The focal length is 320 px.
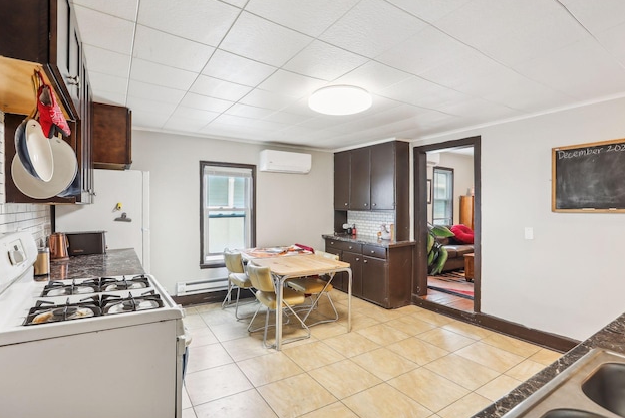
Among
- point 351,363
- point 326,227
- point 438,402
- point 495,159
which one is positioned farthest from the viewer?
point 326,227

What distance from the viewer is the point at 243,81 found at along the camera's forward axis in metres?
2.48

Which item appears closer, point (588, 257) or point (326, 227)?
point (588, 257)

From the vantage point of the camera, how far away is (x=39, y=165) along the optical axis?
4.57ft

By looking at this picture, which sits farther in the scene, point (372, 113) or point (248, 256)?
point (248, 256)

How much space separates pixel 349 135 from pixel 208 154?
1.98 m

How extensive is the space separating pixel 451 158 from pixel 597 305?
4.85 m

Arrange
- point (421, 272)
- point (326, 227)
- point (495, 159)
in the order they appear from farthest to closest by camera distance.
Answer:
point (326, 227), point (421, 272), point (495, 159)

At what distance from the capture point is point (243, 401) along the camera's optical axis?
7.47 ft

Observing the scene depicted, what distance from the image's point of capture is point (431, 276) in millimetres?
6040

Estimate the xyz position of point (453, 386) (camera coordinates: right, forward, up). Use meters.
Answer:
(1.08, 2.47, -1.35)

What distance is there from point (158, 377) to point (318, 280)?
2.79 m

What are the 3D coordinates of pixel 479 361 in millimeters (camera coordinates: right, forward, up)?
(1479, 2875, -1350)

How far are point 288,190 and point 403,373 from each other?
3.19 meters

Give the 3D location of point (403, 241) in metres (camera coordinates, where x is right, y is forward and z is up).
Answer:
(1.28, 4.53, -0.46)

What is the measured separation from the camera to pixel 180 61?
7.02ft

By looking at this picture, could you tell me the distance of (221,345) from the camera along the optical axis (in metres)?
3.16

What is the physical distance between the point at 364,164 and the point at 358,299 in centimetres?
204

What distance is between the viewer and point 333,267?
11.3ft

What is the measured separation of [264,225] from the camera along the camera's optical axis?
4.93 metres

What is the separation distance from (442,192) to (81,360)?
723 centimetres

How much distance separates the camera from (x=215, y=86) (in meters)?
2.59

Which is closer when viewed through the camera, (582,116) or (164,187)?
(582,116)
